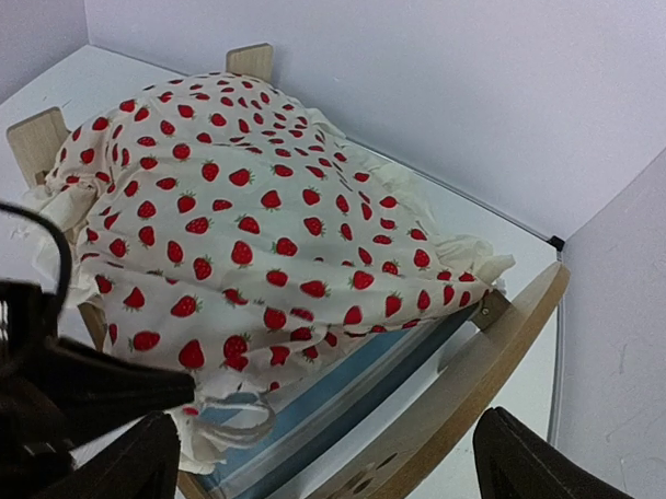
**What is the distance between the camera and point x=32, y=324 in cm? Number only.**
13.9

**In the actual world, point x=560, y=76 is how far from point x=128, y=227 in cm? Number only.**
58.2

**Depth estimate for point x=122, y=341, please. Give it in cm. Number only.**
21.3

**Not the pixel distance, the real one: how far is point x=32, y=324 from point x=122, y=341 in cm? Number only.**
7.9

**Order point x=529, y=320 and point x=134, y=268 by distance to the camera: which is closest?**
point x=529, y=320

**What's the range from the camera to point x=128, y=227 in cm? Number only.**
27.5

